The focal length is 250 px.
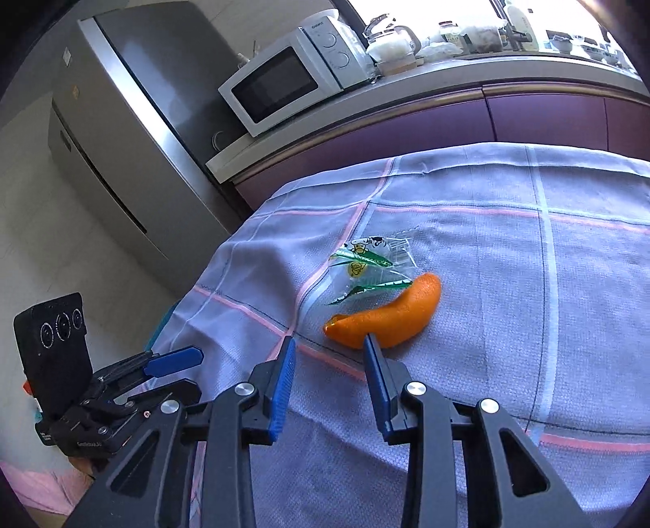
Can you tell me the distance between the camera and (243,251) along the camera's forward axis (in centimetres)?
30.1

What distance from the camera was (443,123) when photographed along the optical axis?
413 mm

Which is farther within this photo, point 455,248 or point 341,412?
point 455,248

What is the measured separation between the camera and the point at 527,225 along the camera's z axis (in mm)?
133

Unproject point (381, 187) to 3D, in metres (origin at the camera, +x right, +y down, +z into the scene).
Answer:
(0.061, -0.085, 0.260)

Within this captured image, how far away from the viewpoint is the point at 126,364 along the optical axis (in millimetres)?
162

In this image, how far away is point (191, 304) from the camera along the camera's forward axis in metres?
0.301

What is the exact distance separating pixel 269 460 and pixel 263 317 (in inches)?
4.75

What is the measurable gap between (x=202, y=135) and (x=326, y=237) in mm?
722

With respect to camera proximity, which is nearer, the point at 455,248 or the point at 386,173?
the point at 455,248

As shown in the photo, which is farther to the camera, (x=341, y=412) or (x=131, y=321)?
(x=131, y=321)

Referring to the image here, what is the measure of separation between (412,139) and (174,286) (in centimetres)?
137.0

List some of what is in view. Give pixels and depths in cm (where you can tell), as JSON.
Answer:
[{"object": "orange peel", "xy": [389, 315], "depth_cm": 12.3}, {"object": "steel fridge", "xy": [134, 134]}, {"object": "clear green-printed plastic wrapper", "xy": [372, 260]}, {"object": "checked tablecloth", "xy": [508, 284], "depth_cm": 11.7}]

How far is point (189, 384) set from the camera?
12.3cm

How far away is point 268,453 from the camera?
0.116 metres

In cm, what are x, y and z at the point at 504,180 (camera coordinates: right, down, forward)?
(15.7, -7.7, 17.0)

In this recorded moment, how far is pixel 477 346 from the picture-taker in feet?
0.345

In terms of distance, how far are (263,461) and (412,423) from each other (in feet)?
0.353
